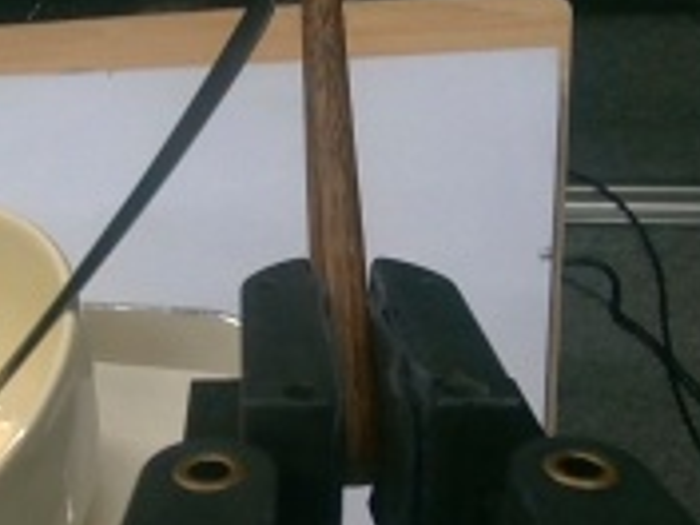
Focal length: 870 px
[INFO] depth of the surface at (192, 149): 34 cm
[INFO] the surface at (670, 180) z-depth: 133 cm
[INFO] camera range to the surface at (415, 173): 31 cm
[INFO] Euclidean the surface at (658, 184)–the surface at (519, 169): 109 cm
[INFO] the surface at (519, 169) distance to camera: 30 cm
[INFO] the surface at (534, 284) camera range: 26 cm
[INFO] viewer distance to the surface at (188, 29): 47 cm
